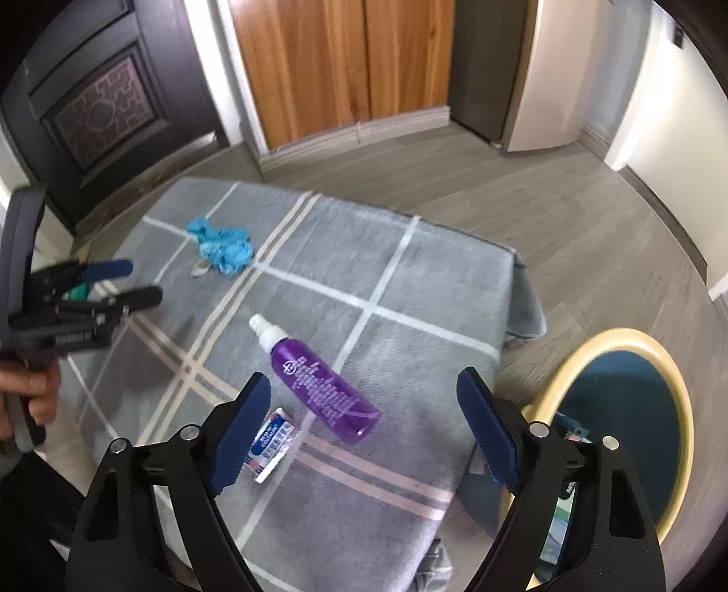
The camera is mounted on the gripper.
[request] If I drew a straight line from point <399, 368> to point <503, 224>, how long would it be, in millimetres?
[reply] 509 millimetres
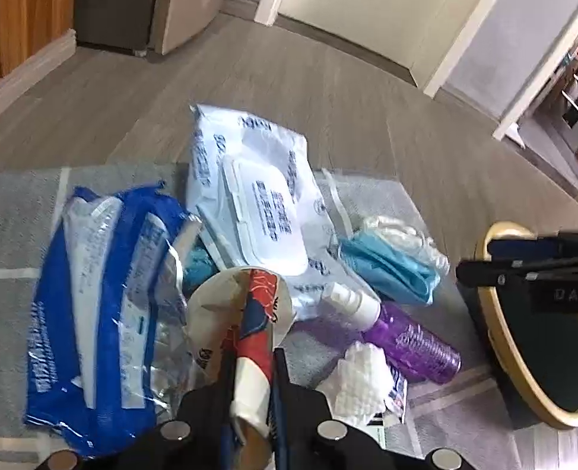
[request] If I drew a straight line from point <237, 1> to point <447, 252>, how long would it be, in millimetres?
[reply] 1203 millimetres
